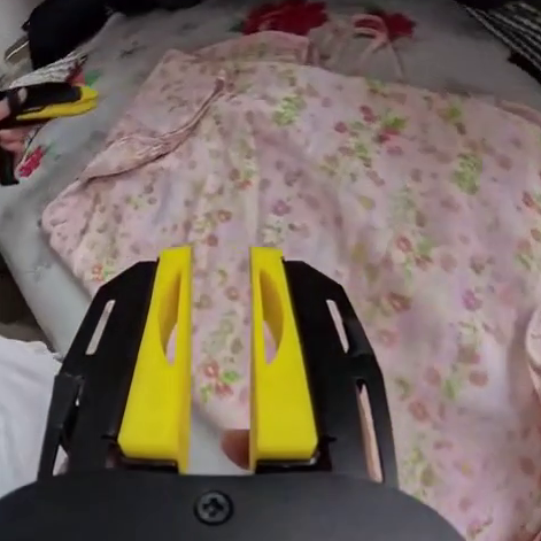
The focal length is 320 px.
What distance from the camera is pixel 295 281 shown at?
103mm

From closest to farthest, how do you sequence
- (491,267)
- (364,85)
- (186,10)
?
(491,267) → (364,85) → (186,10)

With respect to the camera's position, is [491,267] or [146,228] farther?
[146,228]

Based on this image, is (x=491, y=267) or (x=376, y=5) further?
(x=376, y=5)

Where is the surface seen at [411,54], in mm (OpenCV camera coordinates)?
(188, -259, 333)

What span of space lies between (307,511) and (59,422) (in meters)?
0.056

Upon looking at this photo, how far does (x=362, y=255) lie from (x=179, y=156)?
24.6 cm

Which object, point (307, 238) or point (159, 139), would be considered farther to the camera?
point (159, 139)

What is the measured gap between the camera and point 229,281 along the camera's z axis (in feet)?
0.991

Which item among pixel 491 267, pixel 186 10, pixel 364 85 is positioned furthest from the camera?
pixel 186 10

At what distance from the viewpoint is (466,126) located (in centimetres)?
27.0

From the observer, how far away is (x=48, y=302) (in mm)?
358

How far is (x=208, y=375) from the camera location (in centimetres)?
26.5

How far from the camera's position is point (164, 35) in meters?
0.502

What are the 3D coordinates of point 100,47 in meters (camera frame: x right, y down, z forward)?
(-0.379, -0.533, 0.576)

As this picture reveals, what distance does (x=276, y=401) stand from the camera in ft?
0.228

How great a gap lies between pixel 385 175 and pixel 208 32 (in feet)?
1.376

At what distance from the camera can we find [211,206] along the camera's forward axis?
0.334 meters

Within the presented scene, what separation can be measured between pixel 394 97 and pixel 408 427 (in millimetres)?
307

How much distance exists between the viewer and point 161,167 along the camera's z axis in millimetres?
369

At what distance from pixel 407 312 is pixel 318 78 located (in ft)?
0.872

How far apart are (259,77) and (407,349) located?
338 mm

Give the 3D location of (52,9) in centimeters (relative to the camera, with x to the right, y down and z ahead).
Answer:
(-59.3, -77.0, 59.6)
